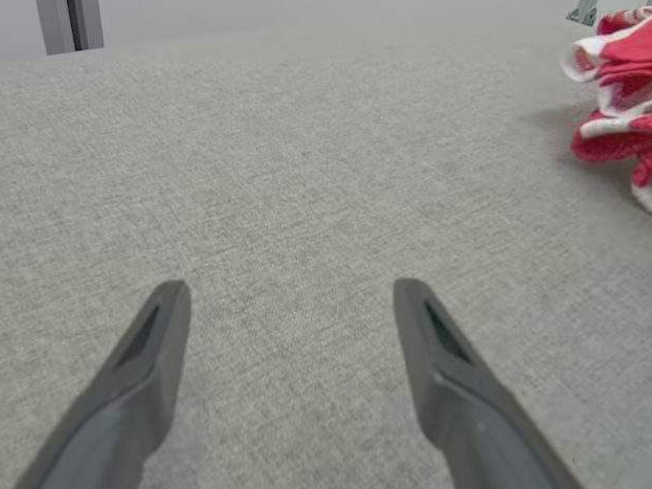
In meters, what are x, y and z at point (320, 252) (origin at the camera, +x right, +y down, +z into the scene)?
(-0.002, 0.003, 0.164)

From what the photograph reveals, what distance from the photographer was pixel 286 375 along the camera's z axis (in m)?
0.13

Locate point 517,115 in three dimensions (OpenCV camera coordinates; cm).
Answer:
(9.8, -6.6, 27.1)

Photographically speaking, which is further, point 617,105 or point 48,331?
point 617,105

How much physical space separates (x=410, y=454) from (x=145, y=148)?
148 millimetres

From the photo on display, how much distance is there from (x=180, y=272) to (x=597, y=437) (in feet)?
0.39

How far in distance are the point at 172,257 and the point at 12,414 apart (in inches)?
2.37

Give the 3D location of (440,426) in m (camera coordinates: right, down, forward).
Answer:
(0.018, 0.028, 0.080)

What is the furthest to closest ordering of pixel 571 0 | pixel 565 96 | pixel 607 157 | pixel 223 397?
pixel 571 0 > pixel 565 96 > pixel 607 157 > pixel 223 397

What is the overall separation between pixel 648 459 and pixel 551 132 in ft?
0.57

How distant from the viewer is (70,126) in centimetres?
20.8

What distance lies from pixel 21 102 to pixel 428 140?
0.18 metres

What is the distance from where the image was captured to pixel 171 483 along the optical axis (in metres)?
0.10

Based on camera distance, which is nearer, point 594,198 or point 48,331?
point 48,331

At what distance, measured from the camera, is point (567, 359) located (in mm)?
148

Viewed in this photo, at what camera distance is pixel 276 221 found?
0.570 ft

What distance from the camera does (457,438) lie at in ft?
0.25

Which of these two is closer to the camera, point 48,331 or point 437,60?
point 48,331

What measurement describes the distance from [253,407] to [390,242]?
7.7 cm

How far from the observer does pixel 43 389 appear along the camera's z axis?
0.377ft

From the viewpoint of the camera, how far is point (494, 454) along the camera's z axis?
6.8 centimetres

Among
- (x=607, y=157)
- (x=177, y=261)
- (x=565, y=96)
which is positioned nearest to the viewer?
(x=177, y=261)

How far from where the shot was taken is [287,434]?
11.7 cm
